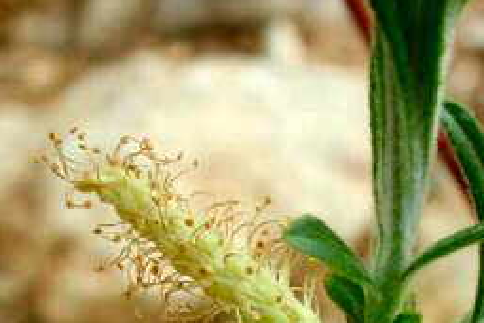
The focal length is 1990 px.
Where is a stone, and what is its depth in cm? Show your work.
Pixel: (230, 133)
Edges: (52, 114), (367, 149)
Apparent size = sqrt((367 - 52)**2 + (149 - 114)**2) = 317 px
Real size ~ 7.6 cm
Distance = focal length * real size / apparent size = 1990 * 7.6 / 317 = 47.7 cm
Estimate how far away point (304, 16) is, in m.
0.512
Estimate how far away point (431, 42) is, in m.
0.130
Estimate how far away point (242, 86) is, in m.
0.482
